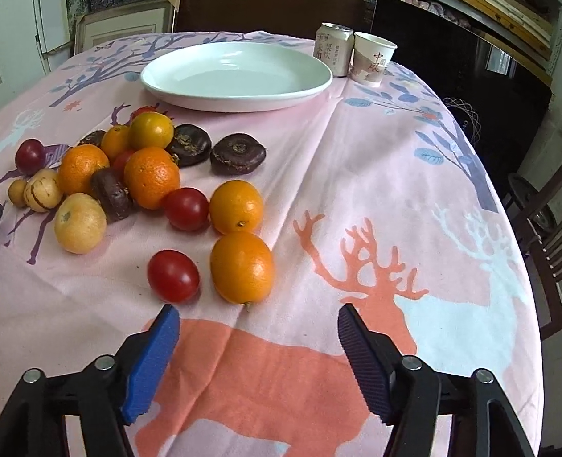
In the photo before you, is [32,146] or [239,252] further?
[32,146]

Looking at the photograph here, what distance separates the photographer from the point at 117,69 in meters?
0.379

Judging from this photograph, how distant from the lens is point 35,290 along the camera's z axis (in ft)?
0.432

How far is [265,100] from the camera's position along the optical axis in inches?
9.91

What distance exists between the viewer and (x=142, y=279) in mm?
155

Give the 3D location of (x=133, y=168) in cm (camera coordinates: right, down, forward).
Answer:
(-9.9, -4.2, 16.5)

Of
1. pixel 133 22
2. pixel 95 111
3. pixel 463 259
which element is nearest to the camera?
pixel 463 259

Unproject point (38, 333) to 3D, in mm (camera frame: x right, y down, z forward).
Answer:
(-154, 67, 115)

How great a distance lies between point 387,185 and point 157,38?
648mm

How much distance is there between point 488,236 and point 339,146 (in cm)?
17.6

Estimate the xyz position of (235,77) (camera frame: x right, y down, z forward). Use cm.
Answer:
(-6.3, -22.1, 35.3)

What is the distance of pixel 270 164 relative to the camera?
0.781 feet

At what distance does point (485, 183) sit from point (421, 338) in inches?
8.77

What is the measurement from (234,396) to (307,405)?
0.039 meters

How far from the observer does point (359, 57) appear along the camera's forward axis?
0.374m

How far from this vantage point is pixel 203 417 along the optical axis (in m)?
0.111

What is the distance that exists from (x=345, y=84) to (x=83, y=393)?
1.516 ft

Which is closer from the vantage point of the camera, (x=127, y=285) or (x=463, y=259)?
(x=127, y=285)

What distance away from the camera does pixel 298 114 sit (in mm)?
303

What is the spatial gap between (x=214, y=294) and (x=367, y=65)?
417 millimetres

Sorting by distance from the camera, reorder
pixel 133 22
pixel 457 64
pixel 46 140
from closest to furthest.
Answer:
1. pixel 46 140
2. pixel 133 22
3. pixel 457 64

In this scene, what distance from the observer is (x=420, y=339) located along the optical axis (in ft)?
0.498

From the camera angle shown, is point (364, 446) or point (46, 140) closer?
point (364, 446)
